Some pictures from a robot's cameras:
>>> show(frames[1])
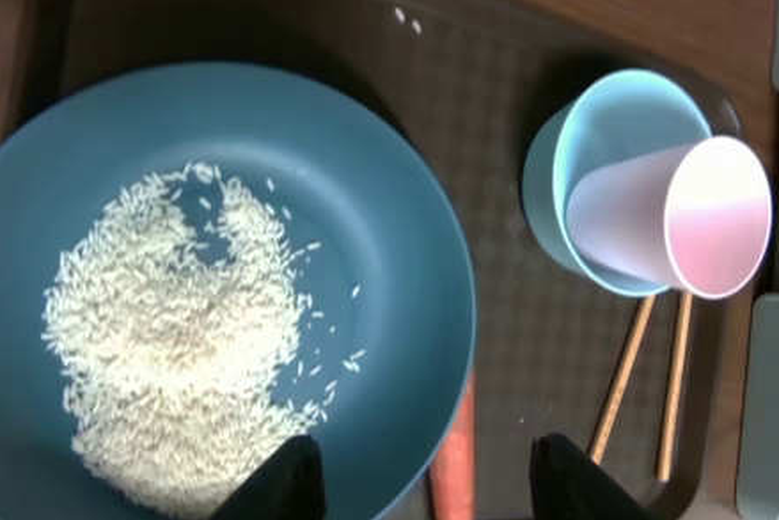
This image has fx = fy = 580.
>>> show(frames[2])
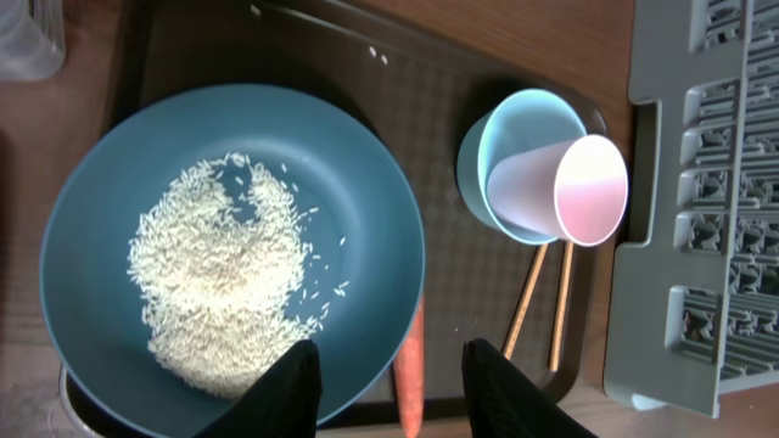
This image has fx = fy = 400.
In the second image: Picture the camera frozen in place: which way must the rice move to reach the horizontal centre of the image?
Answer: Right.
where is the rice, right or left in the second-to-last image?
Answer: Left.
